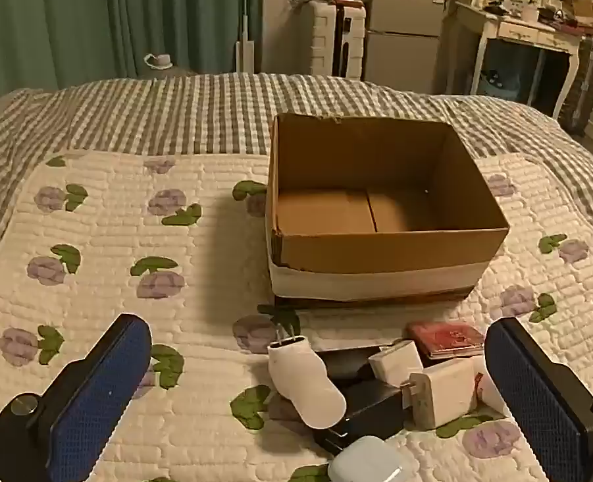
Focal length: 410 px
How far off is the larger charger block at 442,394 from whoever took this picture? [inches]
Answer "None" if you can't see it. 11.6 in.
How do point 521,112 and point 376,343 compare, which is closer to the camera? Point 376,343.
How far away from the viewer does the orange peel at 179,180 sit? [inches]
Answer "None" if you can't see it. None
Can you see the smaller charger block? Yep.
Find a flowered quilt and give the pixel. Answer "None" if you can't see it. 122,254
